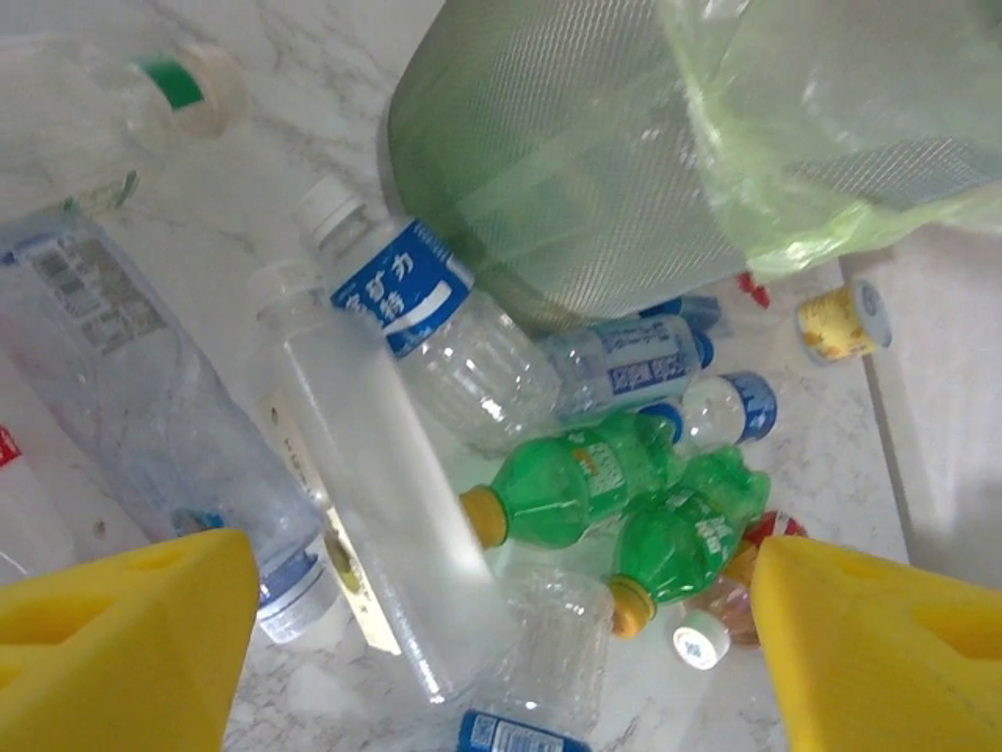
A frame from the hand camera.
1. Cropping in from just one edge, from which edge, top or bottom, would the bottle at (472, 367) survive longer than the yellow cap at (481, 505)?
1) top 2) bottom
2) bottom
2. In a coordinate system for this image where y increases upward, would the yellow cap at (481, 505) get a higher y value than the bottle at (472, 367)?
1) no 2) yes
1) no
